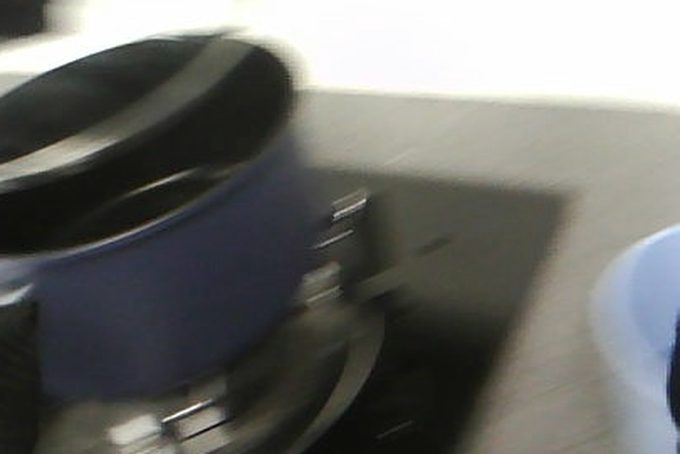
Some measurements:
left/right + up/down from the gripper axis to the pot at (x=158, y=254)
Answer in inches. 2.8 in left / 2.8 in down.
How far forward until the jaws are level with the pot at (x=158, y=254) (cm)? 16.1 cm.
